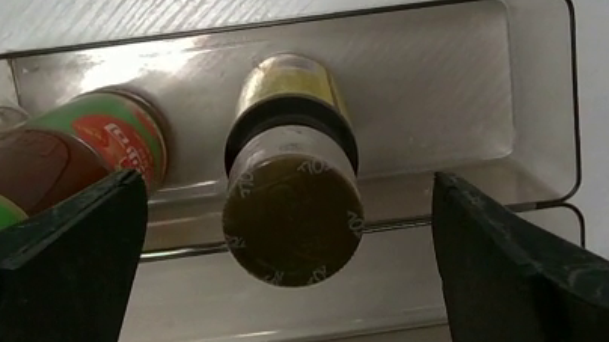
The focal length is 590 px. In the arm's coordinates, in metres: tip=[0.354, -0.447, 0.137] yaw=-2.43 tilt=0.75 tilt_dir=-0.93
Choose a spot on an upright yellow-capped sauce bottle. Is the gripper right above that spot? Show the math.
Upright yellow-capped sauce bottle: at (293, 210)
Spot straight below the gripper: (287, 183)
Offset right in the image ~ 0.000 m
Offset up in the image ~ 0.004 m
Image right, in the arm's axes = (cos(yaw), sin(yaw)) = (cos(-2.43), sin(-2.43)) = (-0.757, -0.653)
Image up, in the arm's axes = (-sin(yaw), cos(yaw)) = (0.653, -0.757)
Move = offset right * image right + offset up * image up = 0.000 * (-0.757, -0.653) + 0.004 * (0.653, -0.757) = (0.003, -0.003) m
New position = tip + move = (0.354, -0.447) + (0.003, -0.003) = (0.357, -0.450) m
Length of the move = sqrt(0.003**2 + (-0.003)**2) = 0.004 m
Lined up (within 0.02 m)? 0.004 < 0.02, so yes
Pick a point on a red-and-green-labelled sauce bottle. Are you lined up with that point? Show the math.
Red-and-green-labelled sauce bottle: at (18, 172)
Spot straight below the gripper: (287, 183)
Offset right in the image ~ -0.068 m
Offset up in the image ~ 0.003 m
Image right, in the arm's axes = (cos(yaw), sin(yaw)) = (cos(-2.43), sin(-2.43)) = (-0.757, -0.653)
Image up, in the arm's axes = (-sin(yaw), cos(yaw)) = (0.653, -0.757)
Move = offset right * image right + offset up * image up = -0.068 * (-0.757, -0.653) + 0.003 * (0.653, -0.757) = (0.053, 0.042) m
New position = tip + move = (0.354, -0.447) + (0.053, 0.042) = (0.407, -0.405) m
Length of the move = sqrt(0.053**2 + 0.042**2) = 0.068 m
Lined up (within 0.02 m)? 0.068 >= 0.02, so no
